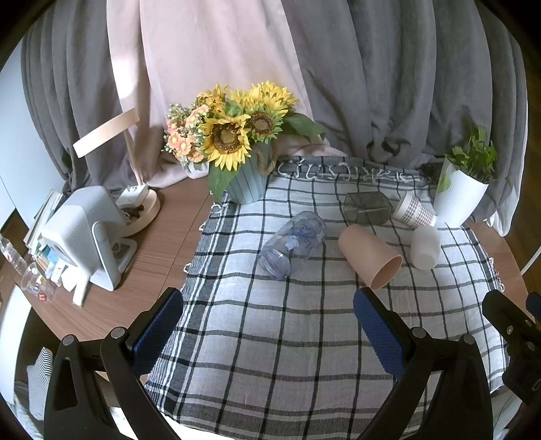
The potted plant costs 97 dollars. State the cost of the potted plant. 97 dollars
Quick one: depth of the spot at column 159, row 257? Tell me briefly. 405 millimeters or so.
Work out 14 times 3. 42
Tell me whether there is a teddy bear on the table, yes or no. no
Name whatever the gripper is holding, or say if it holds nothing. nothing
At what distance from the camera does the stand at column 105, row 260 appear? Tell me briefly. About 306 millimeters from the camera.
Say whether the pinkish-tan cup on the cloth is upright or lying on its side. lying on its side
